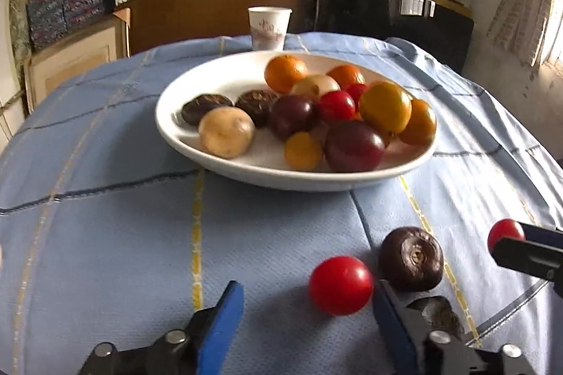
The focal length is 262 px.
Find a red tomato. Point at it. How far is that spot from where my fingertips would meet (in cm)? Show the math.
Where the fingertips would meet: at (307, 289), depth ≈ 13.1 cm
Red tomato: at (340, 284), depth ≈ 11.7 cm
Ahead = object depth − fingertip depth = 11.7 − 13.1 = -1.4 cm
Right of the fingertips ≈ 1.5 cm
Down from the fingertips ≈ -0.6 cm
Straight-line distance = √(ahead² + right² + down²) = √((-1.4)² + 1.5² + (-0.6)²) = 2.1 cm
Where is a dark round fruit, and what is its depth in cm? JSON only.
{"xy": [411, 259], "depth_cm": 13.8}
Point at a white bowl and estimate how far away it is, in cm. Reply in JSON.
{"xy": [269, 180], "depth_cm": 14.3}
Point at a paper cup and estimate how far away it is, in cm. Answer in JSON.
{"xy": [268, 34], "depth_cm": 34.4}
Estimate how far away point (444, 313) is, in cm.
11.7
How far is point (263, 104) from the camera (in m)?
0.203
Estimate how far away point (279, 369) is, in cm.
11.3
